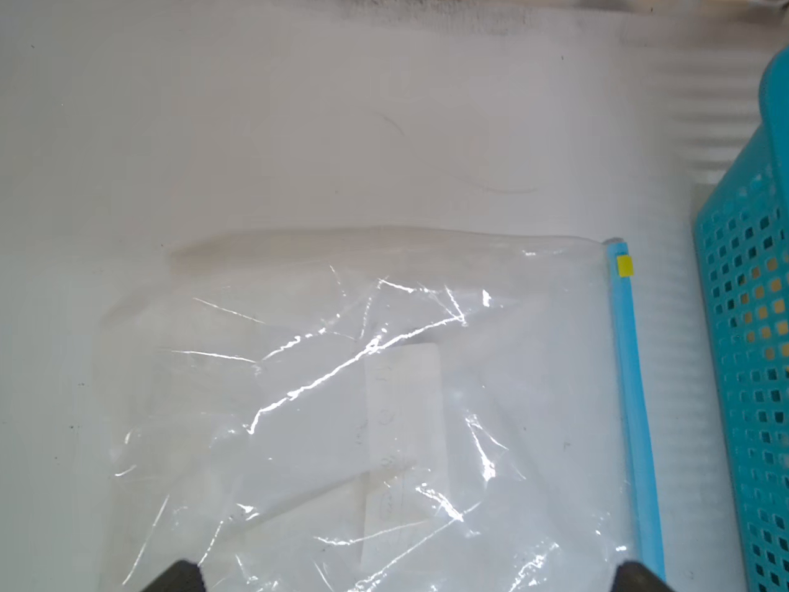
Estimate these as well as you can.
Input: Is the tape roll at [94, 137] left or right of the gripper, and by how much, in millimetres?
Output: Not in the image.
